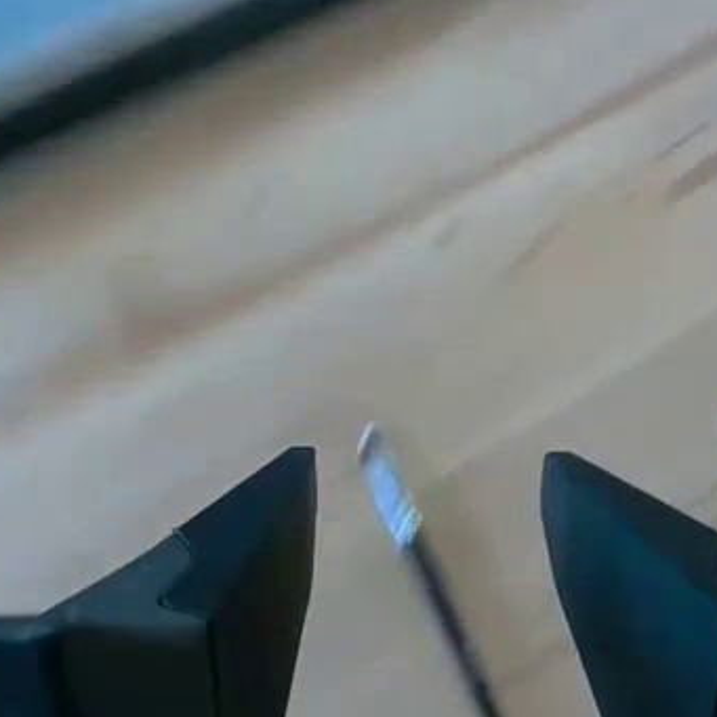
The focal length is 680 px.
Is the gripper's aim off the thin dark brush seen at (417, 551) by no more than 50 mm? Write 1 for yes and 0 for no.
0

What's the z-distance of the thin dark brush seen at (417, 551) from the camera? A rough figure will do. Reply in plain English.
Roughly 237 mm.

